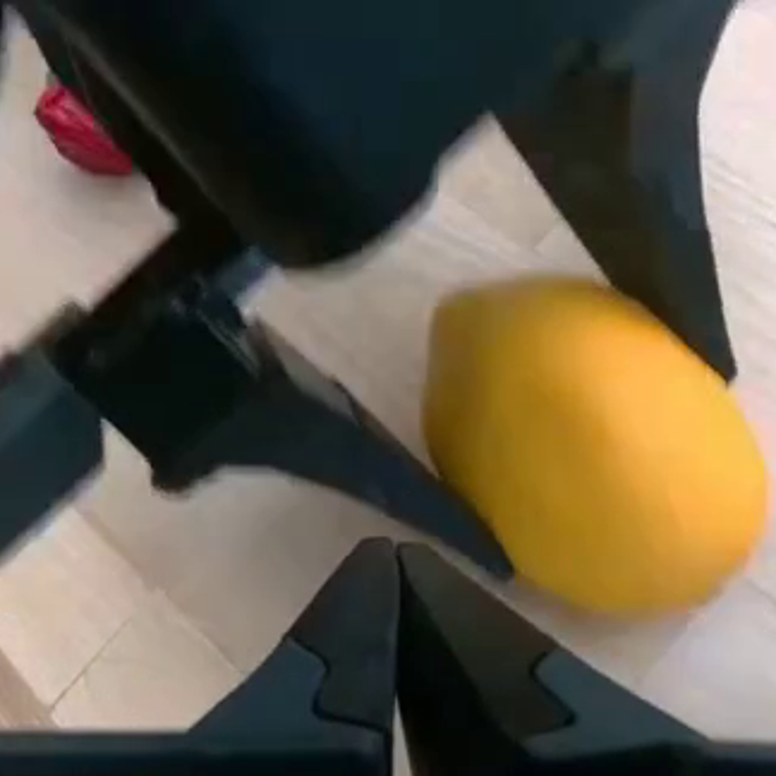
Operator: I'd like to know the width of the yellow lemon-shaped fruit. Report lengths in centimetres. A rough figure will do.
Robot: 5 cm
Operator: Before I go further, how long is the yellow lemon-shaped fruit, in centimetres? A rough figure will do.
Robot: 8 cm
